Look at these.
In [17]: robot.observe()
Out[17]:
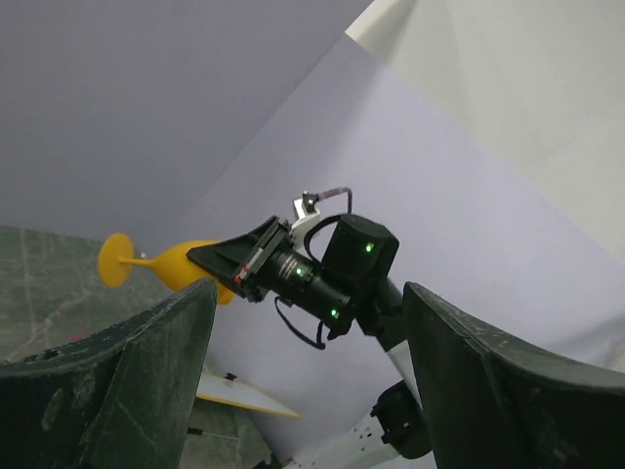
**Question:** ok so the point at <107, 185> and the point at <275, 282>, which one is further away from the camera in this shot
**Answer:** The point at <107, 185>

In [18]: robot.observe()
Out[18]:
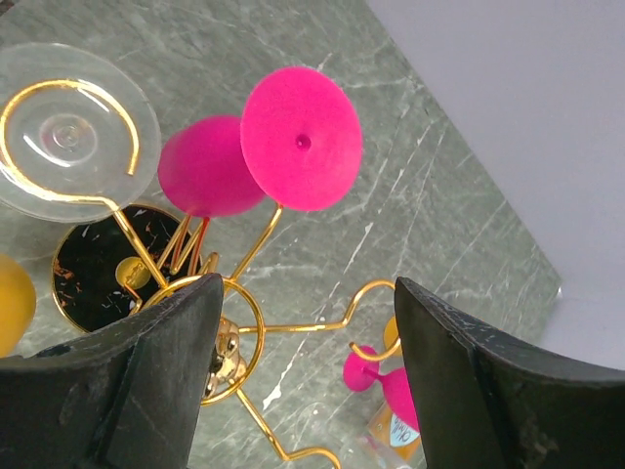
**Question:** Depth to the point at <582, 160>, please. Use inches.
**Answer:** 24.8 inches

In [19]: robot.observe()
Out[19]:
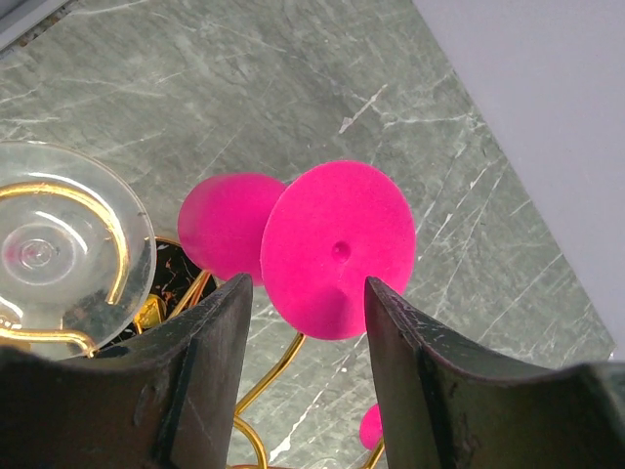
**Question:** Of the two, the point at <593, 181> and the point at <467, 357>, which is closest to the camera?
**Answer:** The point at <467, 357>

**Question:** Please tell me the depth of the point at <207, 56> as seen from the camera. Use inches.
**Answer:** 16.6 inches

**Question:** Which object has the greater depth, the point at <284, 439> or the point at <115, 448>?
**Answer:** The point at <284, 439>

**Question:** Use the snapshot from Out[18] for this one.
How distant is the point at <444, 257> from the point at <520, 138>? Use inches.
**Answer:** 9.8 inches

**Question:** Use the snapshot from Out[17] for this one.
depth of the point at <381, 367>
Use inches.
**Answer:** 34.3 inches

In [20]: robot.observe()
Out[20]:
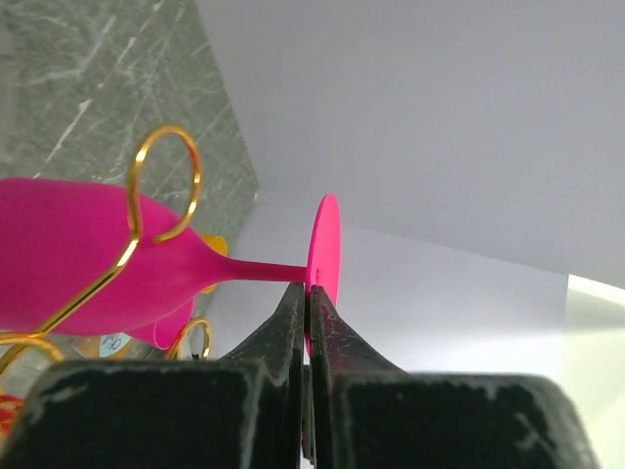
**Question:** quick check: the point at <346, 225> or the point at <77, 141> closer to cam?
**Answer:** The point at <77, 141>

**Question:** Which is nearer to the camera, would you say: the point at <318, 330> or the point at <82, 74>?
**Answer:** The point at <318, 330>

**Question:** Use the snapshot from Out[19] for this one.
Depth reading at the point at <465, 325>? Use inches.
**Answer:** 25.1 inches

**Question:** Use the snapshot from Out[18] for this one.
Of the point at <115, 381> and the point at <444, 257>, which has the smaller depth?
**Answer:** The point at <115, 381>

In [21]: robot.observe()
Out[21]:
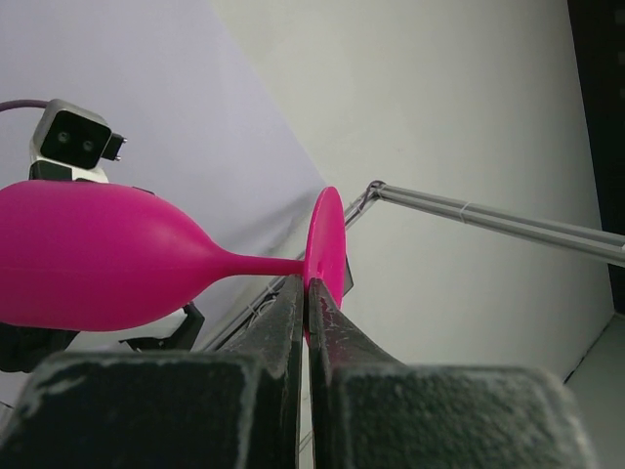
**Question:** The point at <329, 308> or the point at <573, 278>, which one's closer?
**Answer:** The point at <329, 308>

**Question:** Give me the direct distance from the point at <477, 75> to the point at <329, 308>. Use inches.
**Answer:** 53.8 inches

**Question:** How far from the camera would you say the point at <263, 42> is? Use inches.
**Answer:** 34.3 inches

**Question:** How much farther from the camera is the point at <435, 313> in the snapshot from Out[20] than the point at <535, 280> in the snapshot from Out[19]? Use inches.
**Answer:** 10.2 inches

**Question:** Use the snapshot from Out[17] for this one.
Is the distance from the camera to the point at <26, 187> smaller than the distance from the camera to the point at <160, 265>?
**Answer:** No

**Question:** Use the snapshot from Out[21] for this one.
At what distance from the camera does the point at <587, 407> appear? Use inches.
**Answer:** 78.0 inches

